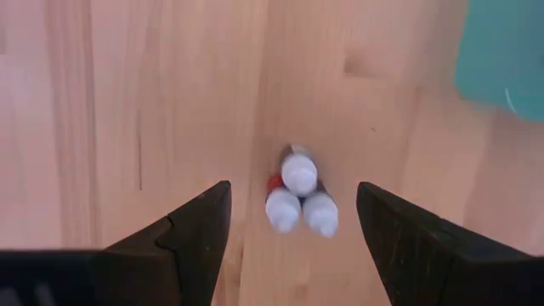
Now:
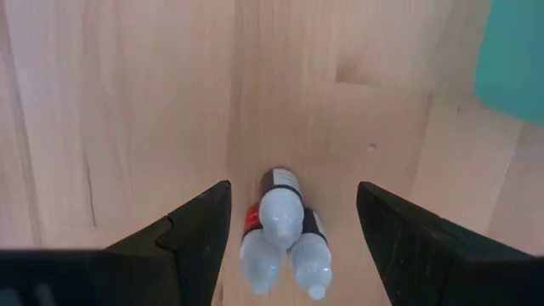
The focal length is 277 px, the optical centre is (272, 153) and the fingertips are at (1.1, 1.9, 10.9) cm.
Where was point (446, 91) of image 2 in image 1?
[431, 85]
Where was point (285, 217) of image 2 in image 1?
[303, 175]
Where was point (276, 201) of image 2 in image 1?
[295, 164]
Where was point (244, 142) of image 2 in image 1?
[268, 122]
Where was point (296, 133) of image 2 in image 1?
[311, 116]
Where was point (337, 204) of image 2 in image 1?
[342, 177]
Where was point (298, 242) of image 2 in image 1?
[312, 196]
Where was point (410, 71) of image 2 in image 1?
[403, 68]
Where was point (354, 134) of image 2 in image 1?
[358, 120]
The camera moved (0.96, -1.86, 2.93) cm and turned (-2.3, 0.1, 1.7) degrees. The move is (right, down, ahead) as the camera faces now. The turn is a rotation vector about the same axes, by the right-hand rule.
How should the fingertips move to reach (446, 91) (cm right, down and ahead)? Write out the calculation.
Match in image 1: (431, 85)
Lens distortion: small
With the camera's turn undone = (431, 85) rotated by (2.3, -0.1, -1.7) degrees = (430, 68)
Shift in y = 68 - 91 = -23 px
Pixels from centre = 68 - 153 = -85 px
Depth = (focal length * move down - pixels from centre * move ahead) / shift = (277 * (-1.86) - (-85) * 2.93) / (-23) = (-515.22 - (-249.05)) / (-23) = -266.17 / (-23) = 11.6 cm
Right of the camera = (x - centre x) * depth / focal length = (446 - 272) * 11.6 / 277 = 7.3 cm
Down from the camera = (y - centre y) * depth / focal length = (91 - 153) * 11.6 / 277 = -2.6 cm
Offset = (right, down, depth) - fingertips = (7.3, -2.6, 11.6) - (1.1, 1.9, 10.9) = (6.2, -4.5, 0.7) cm
Between the fingers? no
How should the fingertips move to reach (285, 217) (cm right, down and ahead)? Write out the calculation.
Match in image 1: (303, 175)
Lens distortion: small
With the camera's turn undone = (303, 175) rotated by (2.3, -0.1, -1.7) degrees = (303, 163)
Shift in y = 163 - 217 = -54 px
Pixels from centre = 163 - 153 = 10 px
Depth = (focal length * move down - pixels from centre * move ahead) / shift = (277 * (-1.86) - 10 * 2.93) / (-54) = (-515.22 - 29.3) / (-54) = -544.52 / (-54) = 10.1 cm
Right of the camera = (x - centre x) * depth / focal length = (285 - 272) * 10.1 / 277 = 0.5 cm
Down from the camera = (y - centre y) * depth / focal length = (217 - 153) * 10.1 / 277 = 2.3 cm
Offset = (right, down, depth) - fingertips = (0.5, 2.3, 10.1) - (1.1, 1.9, 10.9) = (-0.6, 0.4, -0.8) cm
Between the fingers? yes
